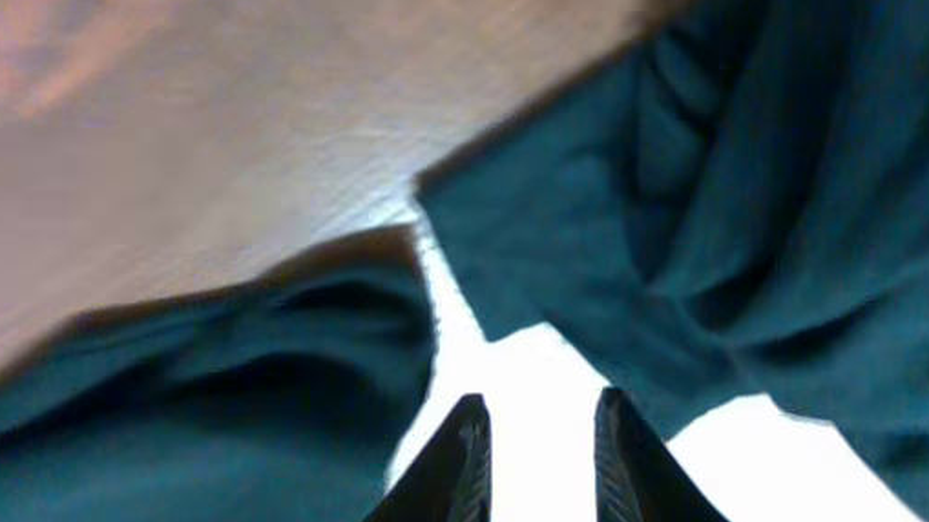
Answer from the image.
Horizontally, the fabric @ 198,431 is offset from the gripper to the left.
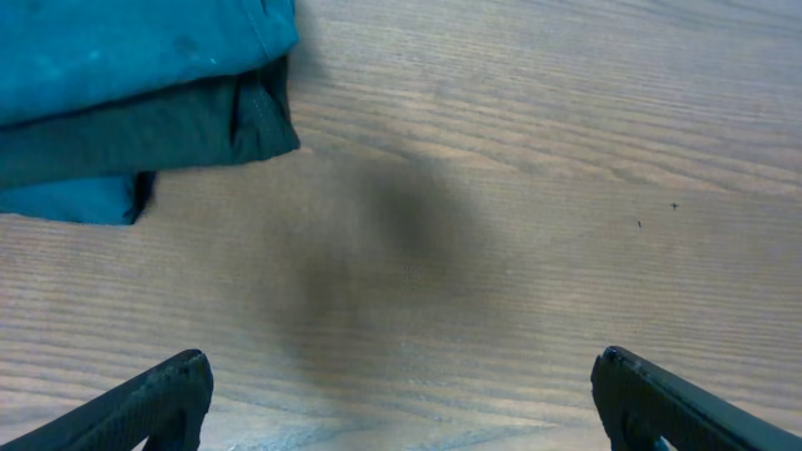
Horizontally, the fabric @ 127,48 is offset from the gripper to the left.
